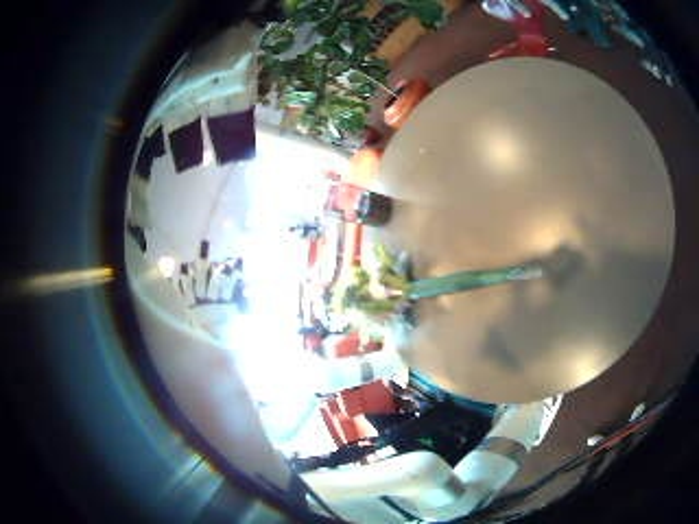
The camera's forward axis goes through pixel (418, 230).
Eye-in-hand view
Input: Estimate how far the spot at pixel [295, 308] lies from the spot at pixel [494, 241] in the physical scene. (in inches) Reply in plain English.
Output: Between the spot at pixel [494, 241] and the spot at pixel [295, 308], the distance is 227.1 in.
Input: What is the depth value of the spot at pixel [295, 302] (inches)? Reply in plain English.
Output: The camera is separated from the spot at pixel [295, 302] by 155.1 in.
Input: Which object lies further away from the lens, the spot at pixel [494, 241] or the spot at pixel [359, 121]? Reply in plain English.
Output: As for the spot at pixel [494, 241] and the spot at pixel [359, 121], the farther away is the spot at pixel [359, 121].
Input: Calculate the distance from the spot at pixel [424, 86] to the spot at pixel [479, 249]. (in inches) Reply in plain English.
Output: From the spot at pixel [424, 86] to the spot at pixel [479, 249] it is 72.7 in.
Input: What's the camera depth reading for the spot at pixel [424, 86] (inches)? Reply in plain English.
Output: In camera coordinates, the spot at pixel [424, 86] has a depth of 52.5 in.
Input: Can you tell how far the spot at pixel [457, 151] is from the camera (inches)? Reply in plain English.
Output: Relative to the camera, the spot at pixel [457, 151] sits at a depth of 14.5 in.
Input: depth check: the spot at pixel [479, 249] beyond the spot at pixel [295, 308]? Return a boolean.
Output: False
